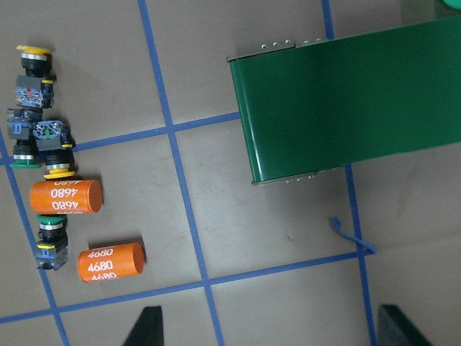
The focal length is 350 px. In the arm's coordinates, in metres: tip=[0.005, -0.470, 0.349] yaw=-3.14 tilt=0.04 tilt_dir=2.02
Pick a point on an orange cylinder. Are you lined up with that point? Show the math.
Orange cylinder: pixel (53, 197)
Spot straight below the gripper: (251, 187)
Gap right in the image ≈ -0.264 m
Gap up in the image ≈ -0.001 m
Image right, in the arm's axes = (cos(yaw), sin(yaw)) = (cos(-3.14), sin(-3.14)) = (-1.000, -0.002)
Image up, in the arm's axes = (-sin(yaw), cos(yaw)) = (0.002, -1.000)
Move = gap right × image right + gap up × image up = -0.264 × (-1.000, -0.002) + (-0.001) × (0.002, -1.000) = (0.264, 0.002) m
Goal = tip + move = (0.005, -0.470) + (0.264, 0.002) = (0.269, -0.468) m
Length of the move = √(0.264² + 0.002²) = 0.264 m
Lined up (within 0.02 m)? 0.264 ≥ 0.02, so no
